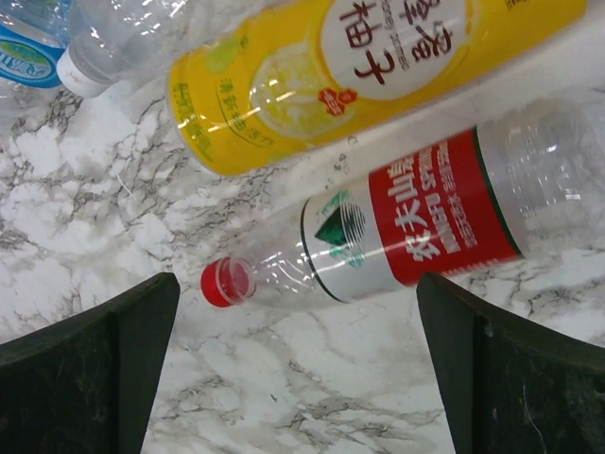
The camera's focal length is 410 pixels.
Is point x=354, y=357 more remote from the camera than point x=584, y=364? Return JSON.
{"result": true}
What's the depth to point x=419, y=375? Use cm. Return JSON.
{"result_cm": 27.3}
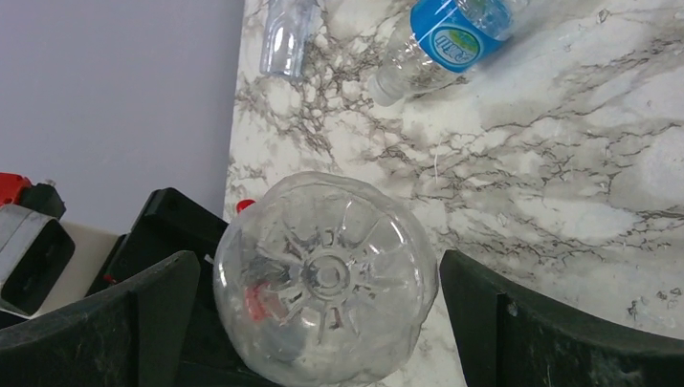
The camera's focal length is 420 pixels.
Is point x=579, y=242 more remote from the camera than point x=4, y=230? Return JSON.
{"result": true}
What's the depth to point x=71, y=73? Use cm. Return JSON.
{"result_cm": 67.9}
